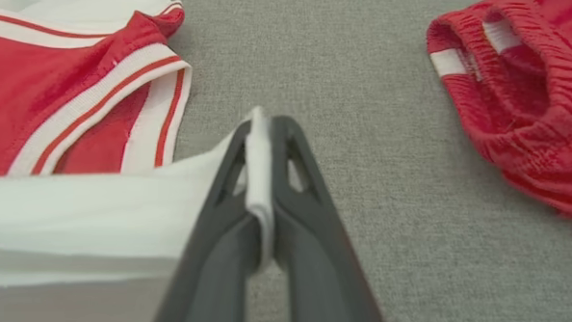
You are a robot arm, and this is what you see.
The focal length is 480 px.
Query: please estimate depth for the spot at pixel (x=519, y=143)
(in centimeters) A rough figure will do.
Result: about 18 centimeters
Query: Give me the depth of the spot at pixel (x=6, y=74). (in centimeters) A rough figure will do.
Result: about 24 centimeters
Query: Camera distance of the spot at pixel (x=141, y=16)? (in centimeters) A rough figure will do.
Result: about 23 centimeters
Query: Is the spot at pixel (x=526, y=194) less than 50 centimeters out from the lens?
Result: yes
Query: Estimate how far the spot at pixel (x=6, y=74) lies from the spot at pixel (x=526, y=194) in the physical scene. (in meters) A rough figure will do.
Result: about 0.26 meters
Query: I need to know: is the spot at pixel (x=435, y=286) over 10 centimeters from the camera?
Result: yes
